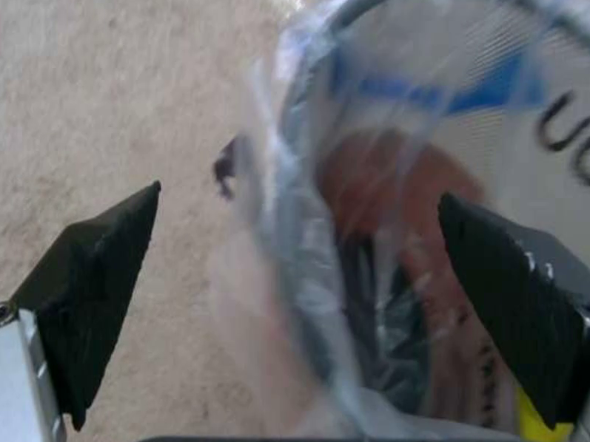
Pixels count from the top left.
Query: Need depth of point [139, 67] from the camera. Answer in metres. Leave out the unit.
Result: 0.459
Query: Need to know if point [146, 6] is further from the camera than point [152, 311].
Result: yes
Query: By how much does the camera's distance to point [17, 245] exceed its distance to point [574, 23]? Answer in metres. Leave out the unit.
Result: 0.154
